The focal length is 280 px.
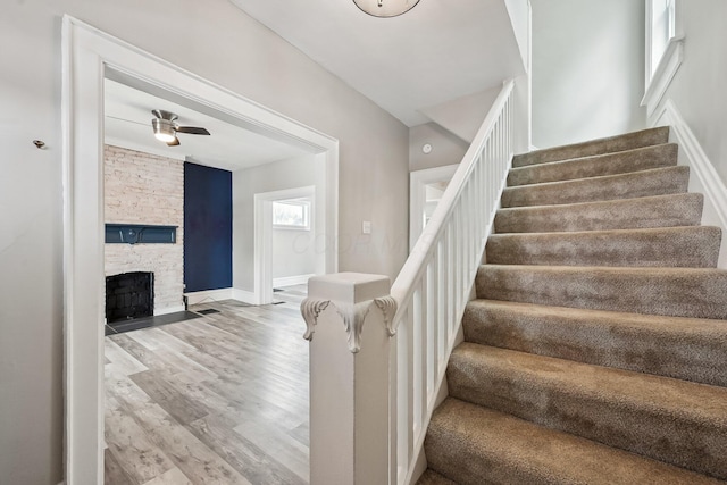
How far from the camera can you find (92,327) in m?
1.13

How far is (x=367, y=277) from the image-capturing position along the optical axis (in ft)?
2.55

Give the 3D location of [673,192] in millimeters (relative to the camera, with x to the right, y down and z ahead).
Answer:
(1772, -286, 1586)

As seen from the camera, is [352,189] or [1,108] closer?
[1,108]

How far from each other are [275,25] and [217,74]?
1.96 feet

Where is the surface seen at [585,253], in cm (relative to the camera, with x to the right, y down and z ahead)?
(122, 6, 152)

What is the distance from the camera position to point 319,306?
749 mm

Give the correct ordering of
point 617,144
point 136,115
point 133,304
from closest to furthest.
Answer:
point 617,144
point 136,115
point 133,304

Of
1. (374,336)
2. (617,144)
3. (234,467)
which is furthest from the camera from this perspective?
(617,144)

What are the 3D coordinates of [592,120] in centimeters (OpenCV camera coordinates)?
(272, -145, 329)

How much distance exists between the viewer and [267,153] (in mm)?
4441

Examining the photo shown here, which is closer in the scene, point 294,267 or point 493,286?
point 493,286

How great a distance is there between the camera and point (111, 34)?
48.2 inches

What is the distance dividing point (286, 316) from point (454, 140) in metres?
3.48

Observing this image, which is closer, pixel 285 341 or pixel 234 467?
pixel 234 467

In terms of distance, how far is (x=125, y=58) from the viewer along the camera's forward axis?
126 centimetres

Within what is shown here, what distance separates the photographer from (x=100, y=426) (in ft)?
3.75

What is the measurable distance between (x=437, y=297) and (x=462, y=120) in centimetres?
227

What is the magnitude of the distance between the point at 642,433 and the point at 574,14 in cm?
452

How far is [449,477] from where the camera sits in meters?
1.07

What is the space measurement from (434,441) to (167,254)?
510 centimetres

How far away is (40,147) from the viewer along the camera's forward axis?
105cm

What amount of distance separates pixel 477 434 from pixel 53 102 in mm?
2057
